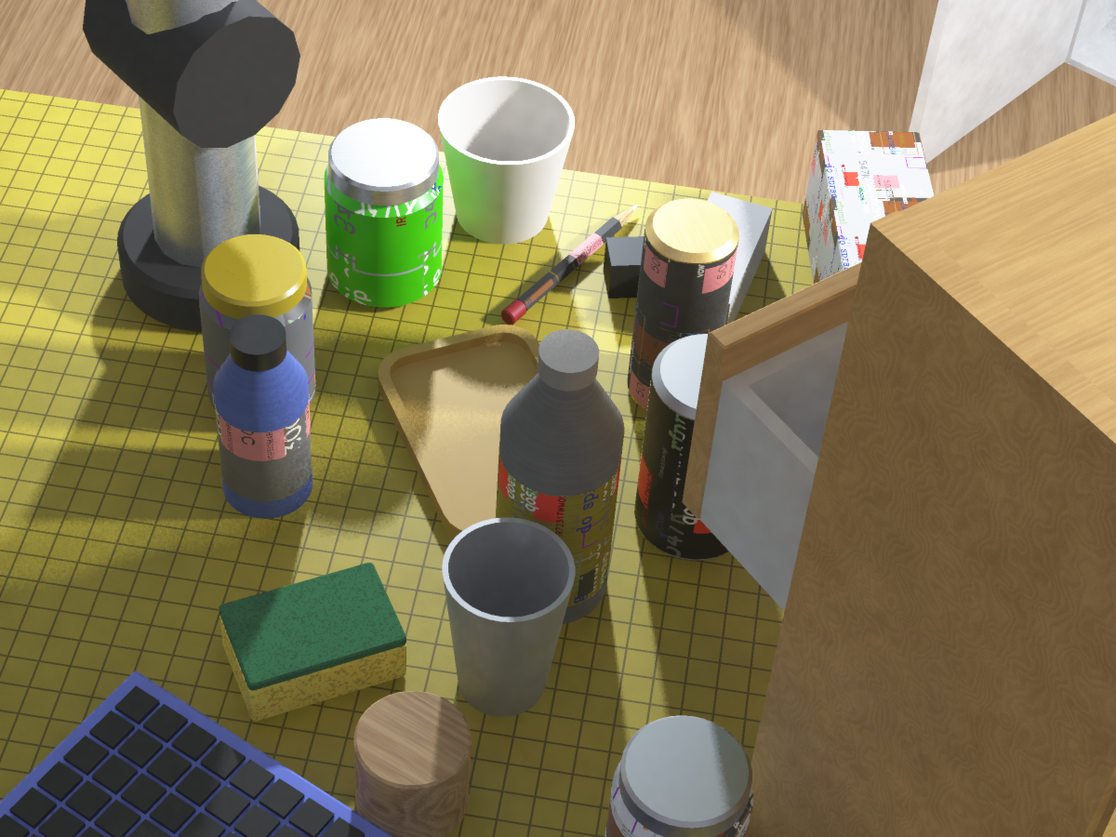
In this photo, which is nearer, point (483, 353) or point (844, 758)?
point (844, 758)

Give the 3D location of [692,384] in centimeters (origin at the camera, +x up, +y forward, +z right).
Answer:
(1.8, 112.0, 7.1)

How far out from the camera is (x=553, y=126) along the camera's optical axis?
135.6 cm

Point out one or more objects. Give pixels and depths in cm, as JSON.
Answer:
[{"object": "pencil", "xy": [564, 268], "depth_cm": 133.8}, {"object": "cup", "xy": [509, 587], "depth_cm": 111.5}]

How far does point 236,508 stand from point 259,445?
0.062 metres

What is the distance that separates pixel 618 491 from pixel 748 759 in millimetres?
294

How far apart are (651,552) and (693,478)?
0.196 metres

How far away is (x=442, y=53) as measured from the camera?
2662 millimetres

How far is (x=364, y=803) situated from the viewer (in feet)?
3.456

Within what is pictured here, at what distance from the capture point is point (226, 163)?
1231 millimetres

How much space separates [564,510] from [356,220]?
10.58 inches

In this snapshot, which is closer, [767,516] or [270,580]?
[767,516]

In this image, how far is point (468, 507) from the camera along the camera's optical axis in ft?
3.969

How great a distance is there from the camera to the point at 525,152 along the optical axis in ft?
4.535

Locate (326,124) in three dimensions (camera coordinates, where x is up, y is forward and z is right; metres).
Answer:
(0.355, 2.557, -0.278)

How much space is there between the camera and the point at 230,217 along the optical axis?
1262mm

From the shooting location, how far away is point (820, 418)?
1.012 metres

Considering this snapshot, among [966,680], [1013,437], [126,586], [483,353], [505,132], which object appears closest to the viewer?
[1013,437]
